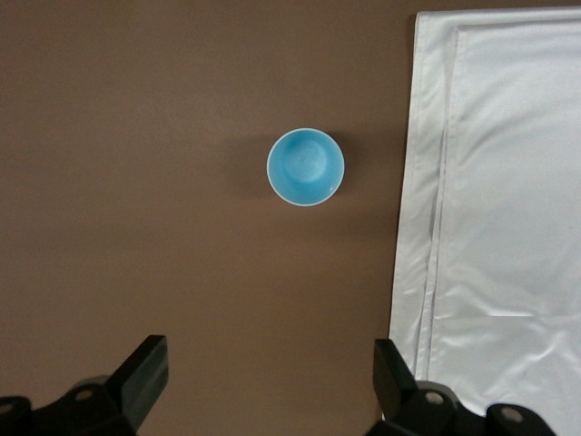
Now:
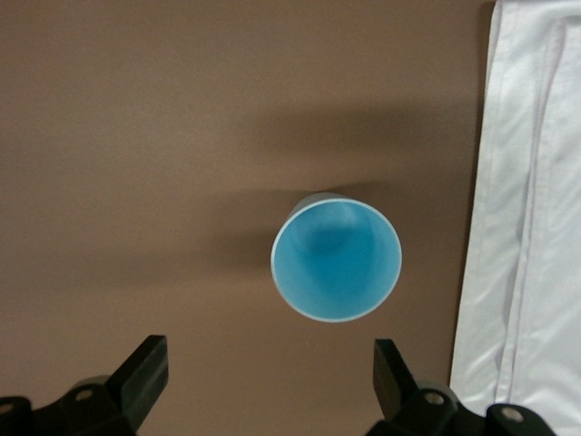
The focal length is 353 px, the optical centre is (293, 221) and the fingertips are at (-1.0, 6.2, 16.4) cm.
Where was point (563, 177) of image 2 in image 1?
[466, 131]
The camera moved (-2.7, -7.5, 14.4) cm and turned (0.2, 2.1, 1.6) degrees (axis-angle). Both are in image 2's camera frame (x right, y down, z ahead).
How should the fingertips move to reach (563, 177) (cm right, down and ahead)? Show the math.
Match in image 1: (466, 131)
Lens distortion: small
Without the rotation = (466, 131) rotated by (-0.2, -2.1, -1.6) degrees = (448, 129)
Shift in x = 448 − 563 = -115 px
Pixels from centre = 448 − 293 = 155 px
Depth = (focal length × move right − pixels from centre × move ahead) / shift = (353 × (-2.7) − 155 × 14.4) / (-115) = (-953.1 − 2232) / (-115) = -3185.1 / (-115) = 27.7 cm
Right of the camera ≈ 21.5 cm
Down from the camera ≈ -3.5 cm
From the fingertips = (right, down, depth) − fingertips = (21.5, -3.5, 27.7) − (-1.0, 6.2, 16.4) = (22.5, -9.7, 11.3) cm
Would closing now pinch that exact spot? no
